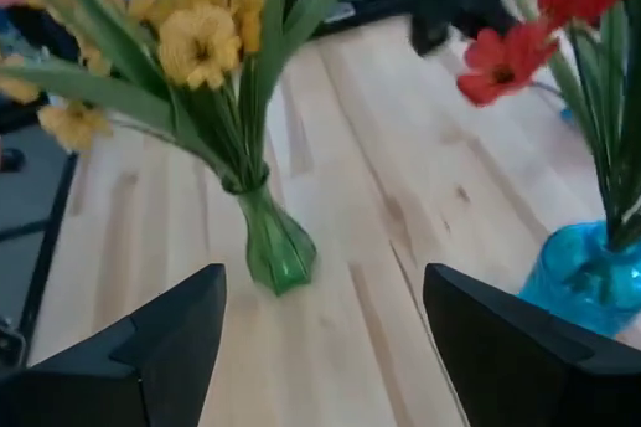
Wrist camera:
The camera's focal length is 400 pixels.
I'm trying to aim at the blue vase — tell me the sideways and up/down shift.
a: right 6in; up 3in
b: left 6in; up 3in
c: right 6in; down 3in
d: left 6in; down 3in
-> c
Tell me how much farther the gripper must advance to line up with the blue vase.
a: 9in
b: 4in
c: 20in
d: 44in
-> b
